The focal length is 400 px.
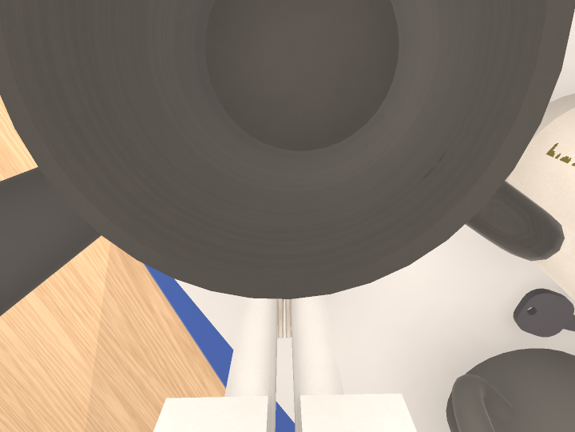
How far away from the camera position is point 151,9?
0.295 feet

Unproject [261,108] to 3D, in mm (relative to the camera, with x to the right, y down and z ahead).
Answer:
(-9, -39, 142)

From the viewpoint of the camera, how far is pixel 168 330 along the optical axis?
99.9 cm

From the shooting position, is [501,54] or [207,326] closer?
[501,54]

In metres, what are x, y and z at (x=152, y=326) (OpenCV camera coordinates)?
(-0.341, 0.277, 0.998)

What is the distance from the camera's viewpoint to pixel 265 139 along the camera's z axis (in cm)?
14.6

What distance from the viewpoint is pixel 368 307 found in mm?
174

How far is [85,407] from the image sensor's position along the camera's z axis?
3.691 feet

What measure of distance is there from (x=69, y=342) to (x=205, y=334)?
41.10 inches

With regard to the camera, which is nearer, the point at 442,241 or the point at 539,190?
the point at 442,241

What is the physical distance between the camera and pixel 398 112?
4.31 inches

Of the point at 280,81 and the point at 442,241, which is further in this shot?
the point at 280,81

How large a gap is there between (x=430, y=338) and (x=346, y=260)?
0.14m

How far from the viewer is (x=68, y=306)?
99.8 centimetres

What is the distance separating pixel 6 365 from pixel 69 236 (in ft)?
3.37

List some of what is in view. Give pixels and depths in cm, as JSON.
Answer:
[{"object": "mug", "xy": [287, 130], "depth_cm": 14.4}, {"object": "key", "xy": [545, 313], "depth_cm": 16.3}]

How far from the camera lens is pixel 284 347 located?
18.5cm

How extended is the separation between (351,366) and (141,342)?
3.154ft
